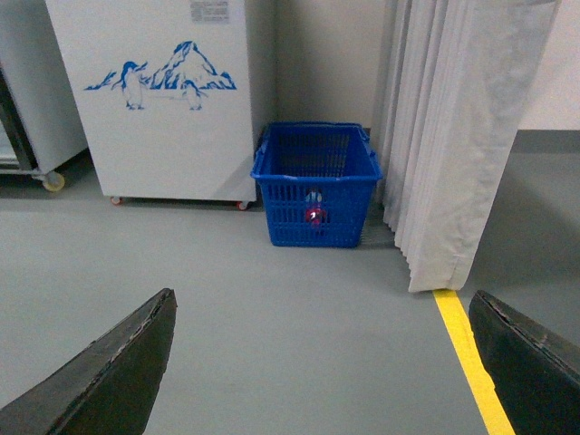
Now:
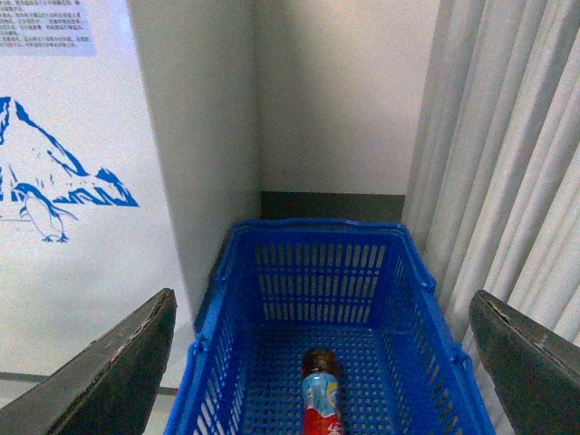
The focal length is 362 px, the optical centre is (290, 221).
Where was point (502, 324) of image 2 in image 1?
on the gripper
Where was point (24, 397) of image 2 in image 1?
on the gripper
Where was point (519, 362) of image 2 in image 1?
on the gripper
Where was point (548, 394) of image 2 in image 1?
on the gripper
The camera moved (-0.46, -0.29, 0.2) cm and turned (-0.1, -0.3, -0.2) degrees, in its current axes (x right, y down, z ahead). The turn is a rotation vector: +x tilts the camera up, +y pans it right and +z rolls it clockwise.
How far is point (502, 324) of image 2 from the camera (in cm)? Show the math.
Match in image 1: it moves with the camera, so can't triangulate
Depth by eye: about 8.5 cm
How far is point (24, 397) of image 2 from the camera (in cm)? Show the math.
Match in image 1: it moves with the camera, so can't triangulate
Depth by eye: about 6.3 cm
